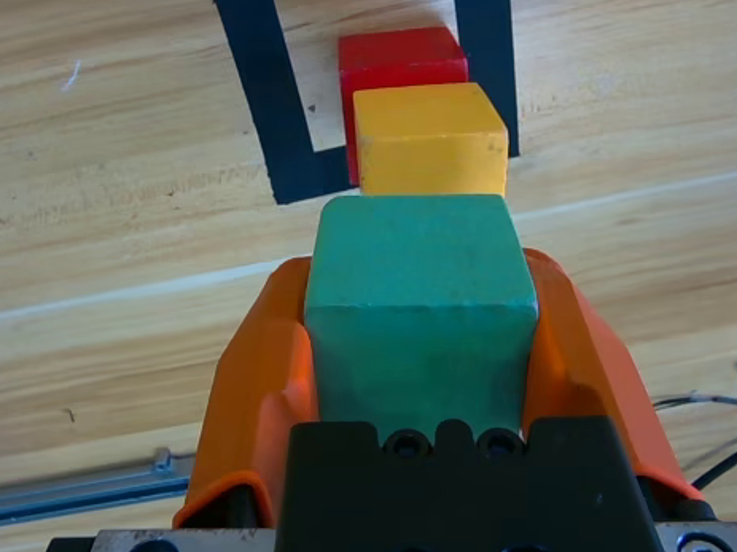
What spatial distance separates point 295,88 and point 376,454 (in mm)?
182

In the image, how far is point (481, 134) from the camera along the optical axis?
0.532 ft

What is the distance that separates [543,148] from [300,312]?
170 mm

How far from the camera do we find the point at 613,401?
9.4cm

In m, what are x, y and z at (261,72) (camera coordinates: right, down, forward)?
(-0.039, -0.075, 0.228)

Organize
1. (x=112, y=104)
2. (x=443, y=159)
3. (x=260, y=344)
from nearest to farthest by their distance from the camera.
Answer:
(x=260, y=344) → (x=443, y=159) → (x=112, y=104)

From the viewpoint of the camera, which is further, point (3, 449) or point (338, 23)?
point (3, 449)

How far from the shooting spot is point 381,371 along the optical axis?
0.118 m

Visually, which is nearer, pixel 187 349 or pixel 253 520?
pixel 253 520

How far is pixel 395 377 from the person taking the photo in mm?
119

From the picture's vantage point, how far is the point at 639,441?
3.48 inches

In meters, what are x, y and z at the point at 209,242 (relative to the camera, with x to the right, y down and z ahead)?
(-0.069, -0.015, 0.270)

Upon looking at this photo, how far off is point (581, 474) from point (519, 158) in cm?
19.8

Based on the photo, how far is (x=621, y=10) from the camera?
0.221m

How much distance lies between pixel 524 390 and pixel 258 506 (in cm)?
5.7

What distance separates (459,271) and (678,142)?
0.610ft

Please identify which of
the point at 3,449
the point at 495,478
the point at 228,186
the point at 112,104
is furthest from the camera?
the point at 3,449

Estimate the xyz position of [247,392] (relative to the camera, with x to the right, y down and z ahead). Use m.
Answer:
(-0.019, 0.018, 0.100)

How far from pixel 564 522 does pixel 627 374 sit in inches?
1.56

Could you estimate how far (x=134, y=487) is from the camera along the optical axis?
0.342 m

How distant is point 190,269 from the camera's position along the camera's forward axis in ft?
0.913

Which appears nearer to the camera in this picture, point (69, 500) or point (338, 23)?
point (338, 23)

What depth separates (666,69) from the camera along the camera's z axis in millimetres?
235
